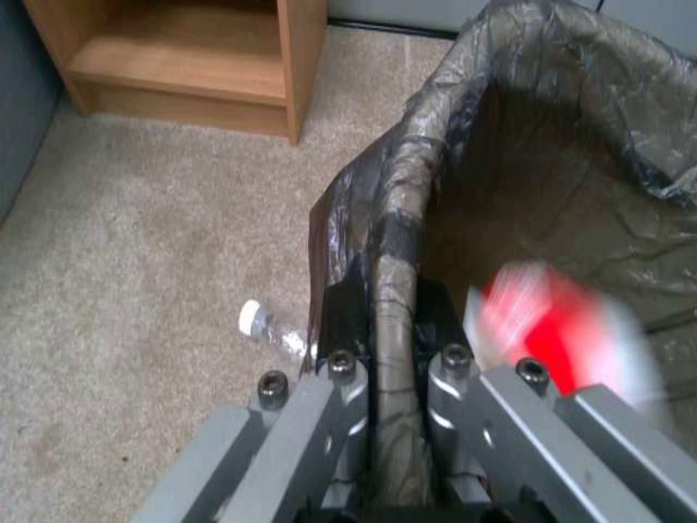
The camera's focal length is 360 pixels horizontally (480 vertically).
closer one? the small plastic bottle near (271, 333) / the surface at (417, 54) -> small plastic bottle near (271, 333)
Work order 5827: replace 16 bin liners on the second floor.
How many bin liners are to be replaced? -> The work order calls for 16 bin liners to be replaced.
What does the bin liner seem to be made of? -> Thin plastic
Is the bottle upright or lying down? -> Lying down
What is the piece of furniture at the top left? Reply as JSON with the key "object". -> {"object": "wooden shelf unit"}
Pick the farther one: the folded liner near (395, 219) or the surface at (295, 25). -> surface at (295, 25)
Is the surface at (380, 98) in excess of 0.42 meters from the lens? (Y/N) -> Y
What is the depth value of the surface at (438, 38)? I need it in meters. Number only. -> 0.761
